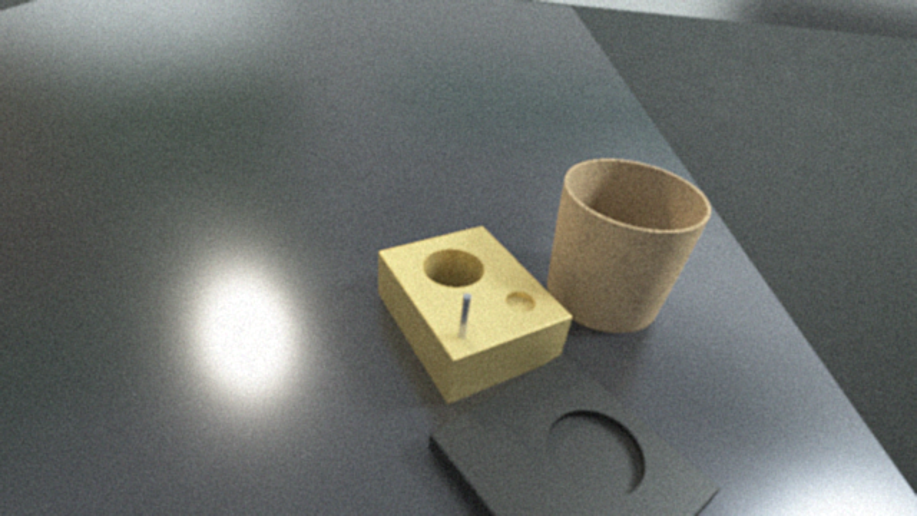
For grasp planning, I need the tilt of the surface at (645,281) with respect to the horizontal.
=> 86 degrees
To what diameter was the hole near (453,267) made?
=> 3 centimetres
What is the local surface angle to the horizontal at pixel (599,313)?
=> 86 degrees
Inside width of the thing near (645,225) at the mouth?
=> 8 centimetres
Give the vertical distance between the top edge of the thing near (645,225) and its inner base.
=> 7 centimetres
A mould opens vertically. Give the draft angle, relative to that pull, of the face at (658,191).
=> 2 degrees
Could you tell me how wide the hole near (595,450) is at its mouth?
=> 4 centimetres
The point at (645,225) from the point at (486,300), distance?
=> 13 centimetres
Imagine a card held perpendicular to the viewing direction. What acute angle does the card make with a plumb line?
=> 37 degrees
